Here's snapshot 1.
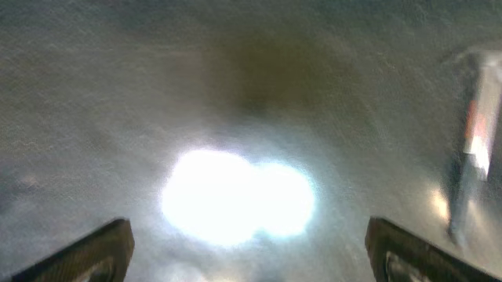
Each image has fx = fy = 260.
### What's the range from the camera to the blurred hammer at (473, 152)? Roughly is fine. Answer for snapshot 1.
Close to 245 mm.

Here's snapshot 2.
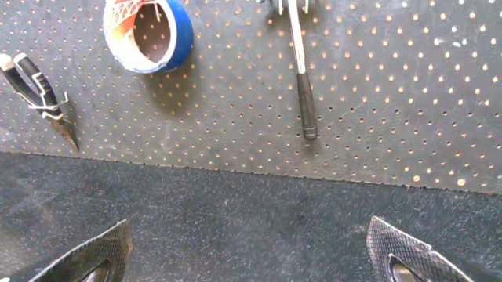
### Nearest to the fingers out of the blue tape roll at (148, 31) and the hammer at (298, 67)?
The hammer, it's closer.

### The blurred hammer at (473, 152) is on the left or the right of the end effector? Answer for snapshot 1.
For the blurred hammer at (473, 152), it's right.

